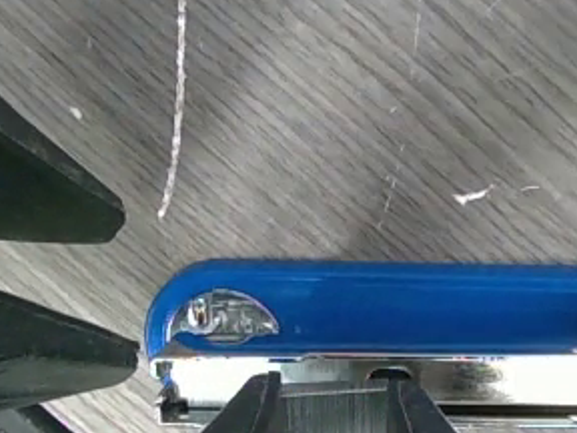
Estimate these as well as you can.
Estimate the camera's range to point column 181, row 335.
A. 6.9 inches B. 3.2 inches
A. 6.9 inches
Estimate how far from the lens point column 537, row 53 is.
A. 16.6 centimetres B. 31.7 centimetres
A. 16.6 centimetres
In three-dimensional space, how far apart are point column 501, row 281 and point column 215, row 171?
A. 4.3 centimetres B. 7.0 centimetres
B. 7.0 centimetres
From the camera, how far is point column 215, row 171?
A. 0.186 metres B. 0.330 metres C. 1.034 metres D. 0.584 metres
A. 0.186 metres
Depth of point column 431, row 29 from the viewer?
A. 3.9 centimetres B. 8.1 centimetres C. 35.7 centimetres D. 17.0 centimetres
D. 17.0 centimetres
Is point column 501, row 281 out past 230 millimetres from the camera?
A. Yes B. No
B. No
